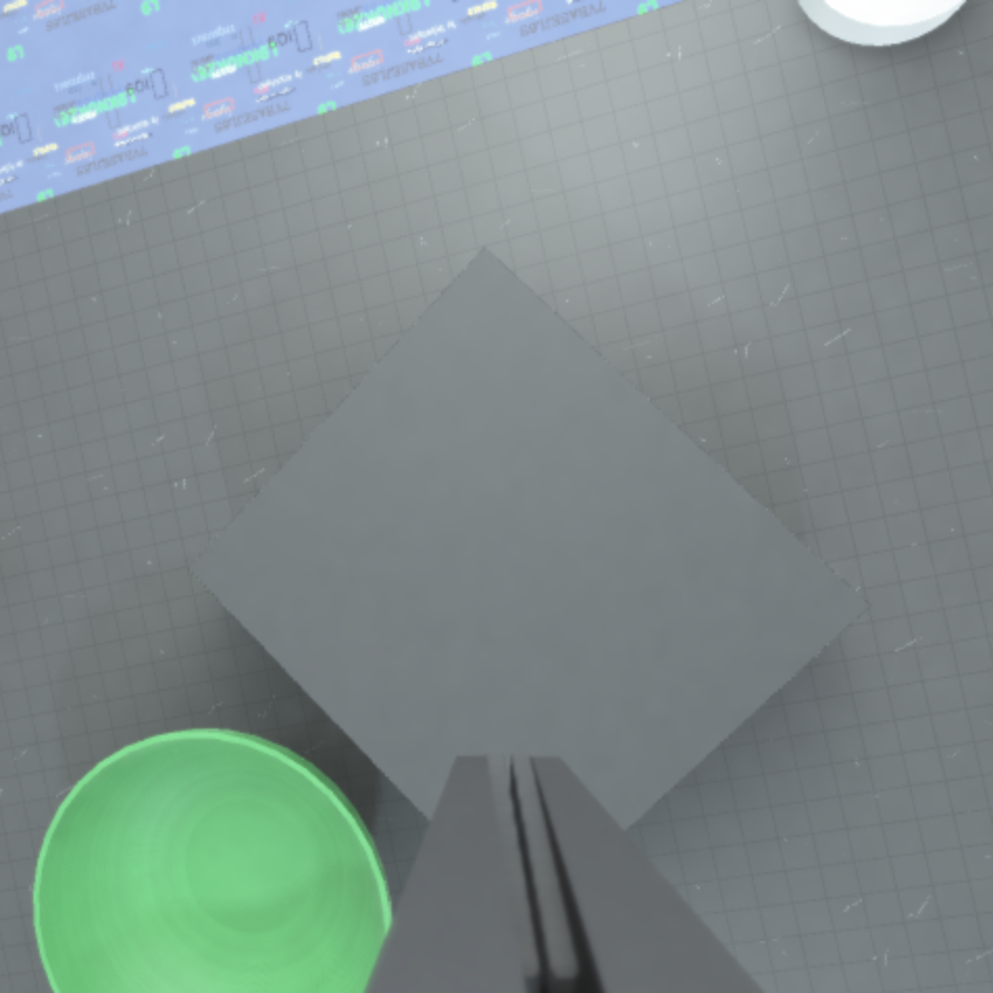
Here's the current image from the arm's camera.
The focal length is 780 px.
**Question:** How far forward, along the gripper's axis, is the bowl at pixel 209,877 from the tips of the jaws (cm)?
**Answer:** Close to 29.7 centimeters.

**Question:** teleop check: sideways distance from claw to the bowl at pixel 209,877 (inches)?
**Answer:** Looks like 5.3 inches left.

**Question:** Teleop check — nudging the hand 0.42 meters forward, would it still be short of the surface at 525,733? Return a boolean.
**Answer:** false

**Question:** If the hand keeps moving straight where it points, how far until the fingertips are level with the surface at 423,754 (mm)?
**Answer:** Approximately 232 millimeters.

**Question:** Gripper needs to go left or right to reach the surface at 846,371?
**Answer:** Right, no doubt.

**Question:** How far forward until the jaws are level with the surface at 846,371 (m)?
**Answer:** 0.313 meters ahead.

